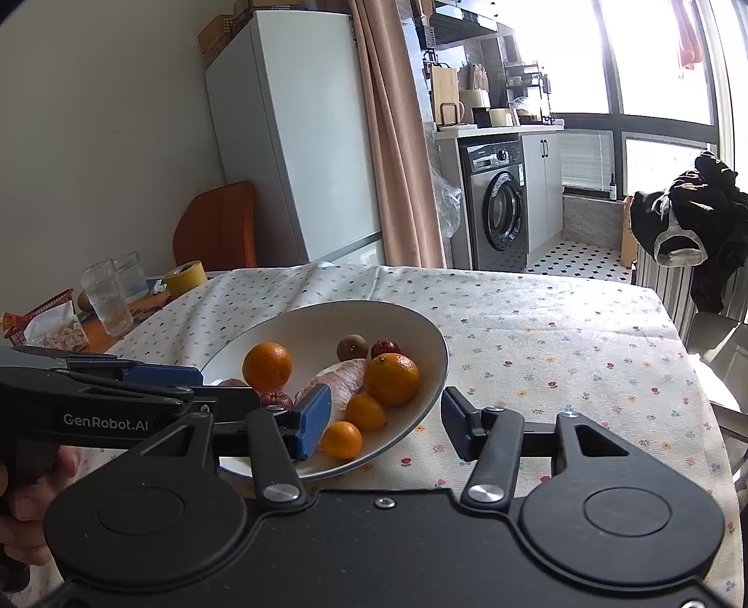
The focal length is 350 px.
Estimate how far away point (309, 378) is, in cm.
29.7
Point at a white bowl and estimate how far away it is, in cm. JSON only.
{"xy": [310, 332], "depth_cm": 33.2}
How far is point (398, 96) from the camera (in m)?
1.092
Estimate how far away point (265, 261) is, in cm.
124.7
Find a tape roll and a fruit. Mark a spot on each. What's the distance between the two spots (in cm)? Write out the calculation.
Tape roll: at (185, 277), depth ≈ 55.6 cm
Fruit: at (391, 379), depth ≈ 23.7 cm
Gap across the image ≈ 37.7 cm
Depth gap = 55.6 - 23.7 = 31.9 cm
Distance = sqrt(gap across the image^2 + depth gap^2) = sqrt(37.7^2 + 31.9^2) = 49.4 cm
